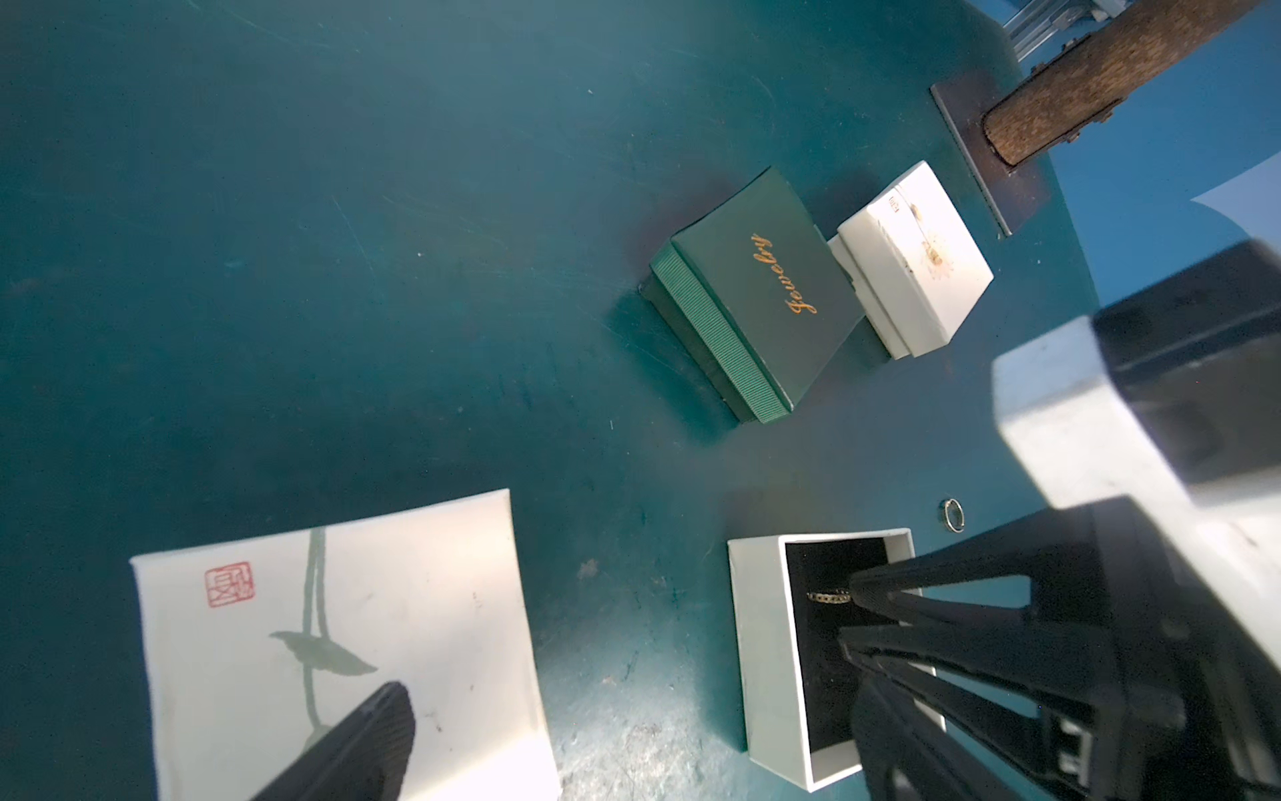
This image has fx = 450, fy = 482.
the dark green box seen at [749, 290] grasp width = 84 mm
the small white box seen at [905, 248] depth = 249 mm
viewer distance to the dark green box seen at [749, 290] = 188 mm
